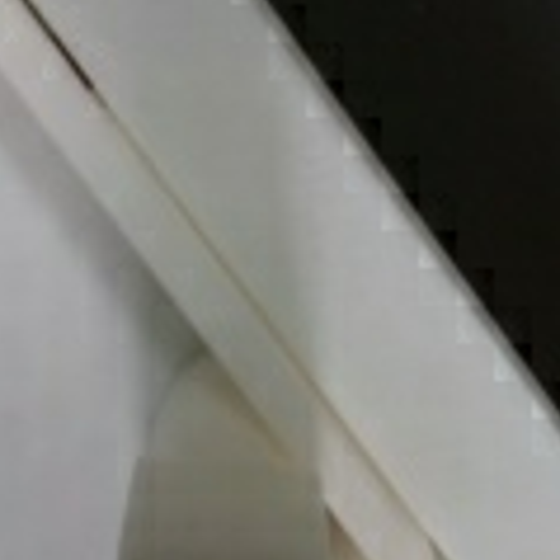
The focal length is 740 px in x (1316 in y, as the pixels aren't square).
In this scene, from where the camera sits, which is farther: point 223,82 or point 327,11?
point 327,11

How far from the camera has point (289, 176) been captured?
0.115 metres

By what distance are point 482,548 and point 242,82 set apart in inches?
2.34

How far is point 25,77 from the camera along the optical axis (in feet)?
0.364

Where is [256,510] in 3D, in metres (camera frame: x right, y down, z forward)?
(-0.004, 0.020, 0.114)

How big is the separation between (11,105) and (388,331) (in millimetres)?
74

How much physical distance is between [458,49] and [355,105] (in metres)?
0.019

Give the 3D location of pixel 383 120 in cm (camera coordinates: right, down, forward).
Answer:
(1.9, -1.7, 14.3)

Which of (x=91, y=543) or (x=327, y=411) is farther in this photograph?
(x=91, y=543)

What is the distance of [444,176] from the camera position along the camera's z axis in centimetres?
14.5

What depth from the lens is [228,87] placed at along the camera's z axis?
11.3 cm

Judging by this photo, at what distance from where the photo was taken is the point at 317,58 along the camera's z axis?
140 mm

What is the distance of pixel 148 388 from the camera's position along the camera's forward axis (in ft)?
0.483

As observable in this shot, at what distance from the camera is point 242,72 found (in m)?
0.112

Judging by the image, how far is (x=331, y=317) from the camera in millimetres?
119

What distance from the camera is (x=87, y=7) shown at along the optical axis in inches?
4.32

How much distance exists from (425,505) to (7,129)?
0.086 metres

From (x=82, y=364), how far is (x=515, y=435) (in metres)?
0.080

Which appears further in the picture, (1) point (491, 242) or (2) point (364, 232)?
(1) point (491, 242)

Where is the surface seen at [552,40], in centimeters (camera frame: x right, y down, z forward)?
(4.9, -2.4, 14.2)
